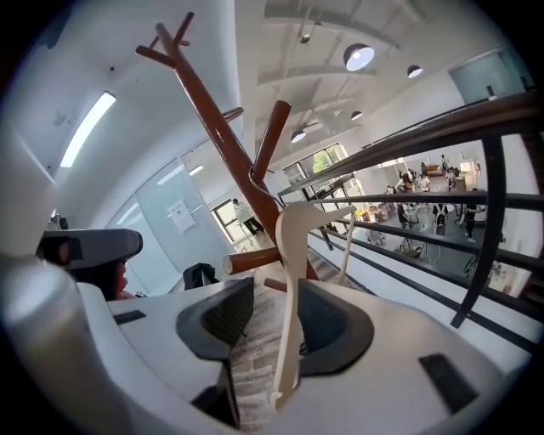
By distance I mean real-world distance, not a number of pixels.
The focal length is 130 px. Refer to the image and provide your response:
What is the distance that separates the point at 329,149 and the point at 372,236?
13.517ft

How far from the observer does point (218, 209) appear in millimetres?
4375

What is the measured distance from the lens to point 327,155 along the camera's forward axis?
515.5 centimetres

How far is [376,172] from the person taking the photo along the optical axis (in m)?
4.57

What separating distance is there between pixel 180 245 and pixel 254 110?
7.621 ft

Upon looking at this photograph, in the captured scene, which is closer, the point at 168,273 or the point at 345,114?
the point at 168,273

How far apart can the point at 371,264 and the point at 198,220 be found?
2.22 metres

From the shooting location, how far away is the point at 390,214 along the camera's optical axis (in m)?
4.20

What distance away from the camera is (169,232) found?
1766mm

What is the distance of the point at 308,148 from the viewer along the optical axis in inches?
190.82

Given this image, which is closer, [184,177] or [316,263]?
[316,263]

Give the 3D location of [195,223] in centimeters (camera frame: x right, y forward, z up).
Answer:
(-125.4, 185.5, -12.1)

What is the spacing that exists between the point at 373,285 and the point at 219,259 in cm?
204.6

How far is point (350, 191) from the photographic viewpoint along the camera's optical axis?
5394 mm

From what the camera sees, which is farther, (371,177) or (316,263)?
(371,177)

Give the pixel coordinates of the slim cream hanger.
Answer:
[293, 280]

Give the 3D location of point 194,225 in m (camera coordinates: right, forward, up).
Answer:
(-1.270, 1.854, -0.149)

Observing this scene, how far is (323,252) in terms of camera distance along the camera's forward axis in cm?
155.2
